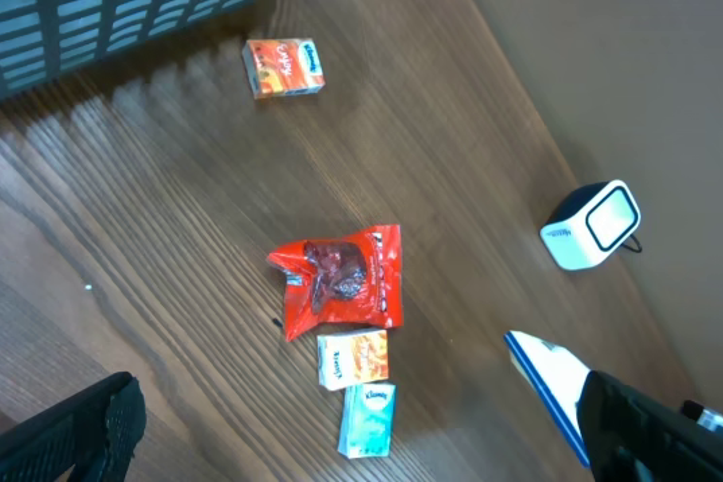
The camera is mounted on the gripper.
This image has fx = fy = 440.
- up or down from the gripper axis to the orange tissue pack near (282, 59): up
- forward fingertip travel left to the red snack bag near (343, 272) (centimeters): 29.8
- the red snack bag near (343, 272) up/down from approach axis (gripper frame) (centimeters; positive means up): -14.3
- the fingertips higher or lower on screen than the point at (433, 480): higher
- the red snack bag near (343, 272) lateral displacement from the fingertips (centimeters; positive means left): +1.7
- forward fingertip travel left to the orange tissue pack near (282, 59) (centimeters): 40.0
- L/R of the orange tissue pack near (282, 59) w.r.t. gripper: left
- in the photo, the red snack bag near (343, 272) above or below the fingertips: above
